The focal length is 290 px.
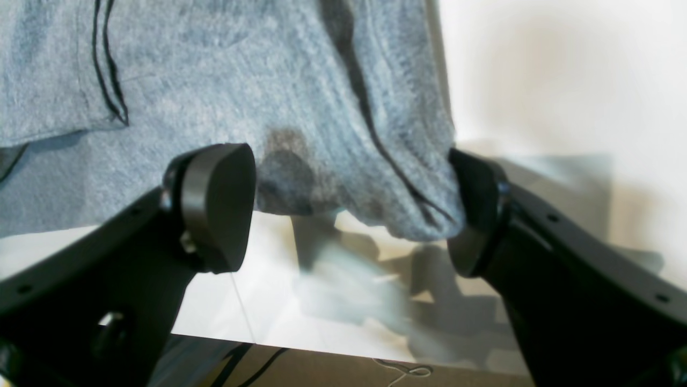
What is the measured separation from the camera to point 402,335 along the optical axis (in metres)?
0.143

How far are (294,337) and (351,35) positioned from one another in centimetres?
15.7

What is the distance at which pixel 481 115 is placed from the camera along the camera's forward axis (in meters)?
0.099

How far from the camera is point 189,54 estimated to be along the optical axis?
11.0cm

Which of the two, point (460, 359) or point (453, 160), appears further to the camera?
point (460, 359)

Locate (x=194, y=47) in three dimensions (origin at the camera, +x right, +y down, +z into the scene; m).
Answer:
(-0.056, -0.055, 0.109)

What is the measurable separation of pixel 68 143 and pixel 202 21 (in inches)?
3.91

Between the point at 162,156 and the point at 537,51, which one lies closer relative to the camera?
the point at 537,51

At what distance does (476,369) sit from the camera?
0.134m

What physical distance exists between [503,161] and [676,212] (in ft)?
0.170

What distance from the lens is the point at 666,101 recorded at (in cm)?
8.0

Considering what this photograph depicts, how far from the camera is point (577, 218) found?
3.91 inches

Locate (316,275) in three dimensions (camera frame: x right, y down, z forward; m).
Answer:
(-0.014, 0.041, 0.149)

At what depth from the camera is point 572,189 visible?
0.317 ft

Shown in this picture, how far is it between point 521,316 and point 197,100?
129mm

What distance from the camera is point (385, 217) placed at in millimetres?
98

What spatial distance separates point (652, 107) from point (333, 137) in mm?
92

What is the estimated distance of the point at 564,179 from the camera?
9.7cm

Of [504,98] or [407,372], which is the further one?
[407,372]

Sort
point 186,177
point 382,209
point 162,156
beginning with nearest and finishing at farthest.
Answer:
point 186,177 → point 382,209 → point 162,156

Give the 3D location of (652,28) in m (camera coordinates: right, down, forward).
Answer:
(0.082, -0.044, 0.076)

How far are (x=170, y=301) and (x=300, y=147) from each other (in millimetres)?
61

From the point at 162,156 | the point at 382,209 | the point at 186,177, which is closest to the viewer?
the point at 186,177
